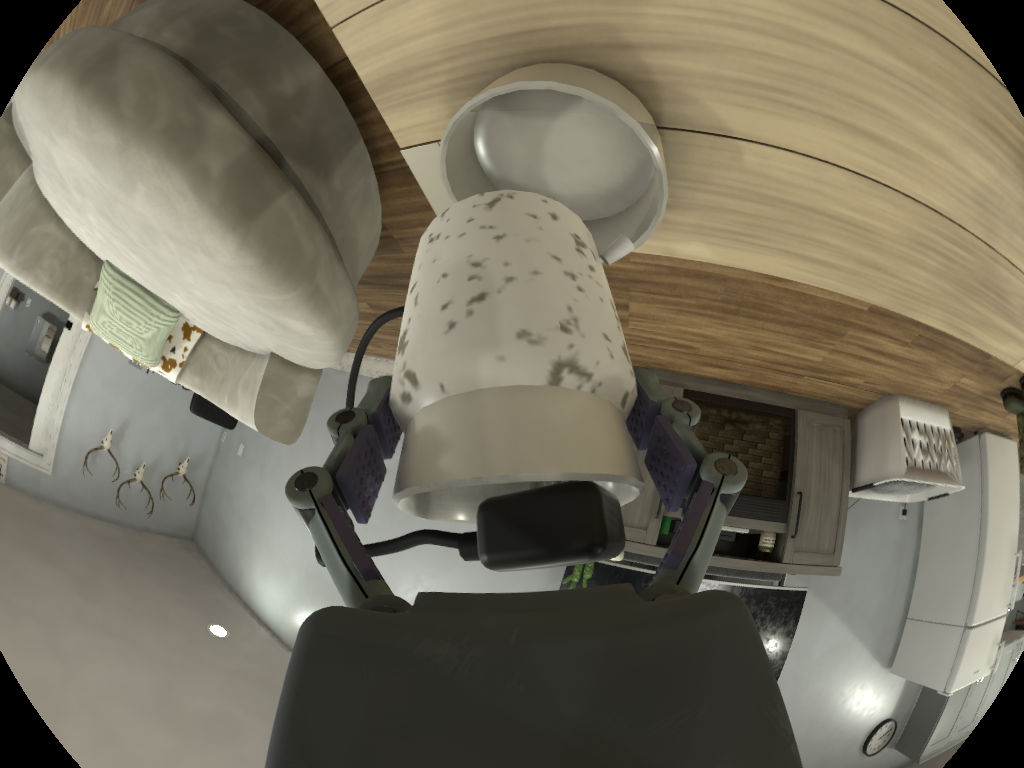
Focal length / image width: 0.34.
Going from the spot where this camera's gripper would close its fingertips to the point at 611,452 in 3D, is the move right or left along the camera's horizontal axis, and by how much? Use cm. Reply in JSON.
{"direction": "right", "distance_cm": 2.6}

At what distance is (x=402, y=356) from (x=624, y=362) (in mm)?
72

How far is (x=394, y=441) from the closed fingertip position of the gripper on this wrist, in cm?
5.0

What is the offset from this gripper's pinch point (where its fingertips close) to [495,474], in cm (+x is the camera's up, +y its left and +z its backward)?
(-1.3, 0.4, 6.2)

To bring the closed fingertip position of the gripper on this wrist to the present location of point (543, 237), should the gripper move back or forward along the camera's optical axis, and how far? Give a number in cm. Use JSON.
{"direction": "back", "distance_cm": 2.3}

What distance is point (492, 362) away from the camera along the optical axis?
9.2 cm

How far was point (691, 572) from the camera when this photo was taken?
0.212ft

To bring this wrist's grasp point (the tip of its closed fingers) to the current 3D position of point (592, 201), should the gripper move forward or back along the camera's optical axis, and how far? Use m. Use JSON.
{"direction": "forward", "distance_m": 0.109}

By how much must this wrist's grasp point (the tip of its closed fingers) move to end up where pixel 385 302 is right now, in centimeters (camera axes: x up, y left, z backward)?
(40.4, 61.5, -144.4)

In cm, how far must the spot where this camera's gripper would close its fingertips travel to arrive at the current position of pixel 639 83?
20.7

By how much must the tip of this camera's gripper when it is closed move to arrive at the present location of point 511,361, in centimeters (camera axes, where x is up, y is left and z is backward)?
(1.4, 0.1, 4.8)

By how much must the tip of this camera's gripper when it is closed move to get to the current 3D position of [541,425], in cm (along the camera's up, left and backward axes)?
(-0.3, -0.7, 5.4)

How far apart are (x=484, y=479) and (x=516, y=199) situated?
0.362ft

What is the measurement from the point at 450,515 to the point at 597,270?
4.56 inches

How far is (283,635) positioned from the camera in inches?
69.20

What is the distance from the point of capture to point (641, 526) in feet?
3.88

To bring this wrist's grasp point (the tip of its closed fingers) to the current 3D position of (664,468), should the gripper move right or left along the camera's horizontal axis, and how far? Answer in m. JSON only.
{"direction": "right", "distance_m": 0.048}

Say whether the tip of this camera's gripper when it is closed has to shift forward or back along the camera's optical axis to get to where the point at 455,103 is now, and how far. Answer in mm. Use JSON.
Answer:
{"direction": "forward", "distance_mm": 54}

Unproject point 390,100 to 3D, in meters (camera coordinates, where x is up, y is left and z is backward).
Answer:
(0.221, 0.095, -0.196)

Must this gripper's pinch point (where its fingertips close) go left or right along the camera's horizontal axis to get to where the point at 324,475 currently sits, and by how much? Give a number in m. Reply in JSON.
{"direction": "left", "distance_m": 0.054}
